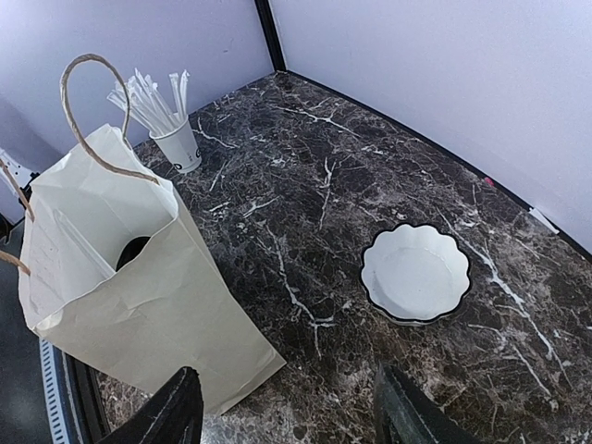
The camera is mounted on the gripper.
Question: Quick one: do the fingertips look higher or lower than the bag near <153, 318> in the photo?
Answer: Lower

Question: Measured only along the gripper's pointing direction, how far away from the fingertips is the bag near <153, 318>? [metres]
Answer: 0.076 m

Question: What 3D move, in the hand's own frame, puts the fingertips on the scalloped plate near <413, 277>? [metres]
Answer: 0.161 m to the right, 0.141 m down, 0.254 m forward

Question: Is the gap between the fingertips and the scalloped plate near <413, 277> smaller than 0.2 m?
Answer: No

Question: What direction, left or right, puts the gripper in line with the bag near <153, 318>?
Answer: Left

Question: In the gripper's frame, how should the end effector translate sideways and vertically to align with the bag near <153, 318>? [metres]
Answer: 0.086 m to the left, 0.046 m down

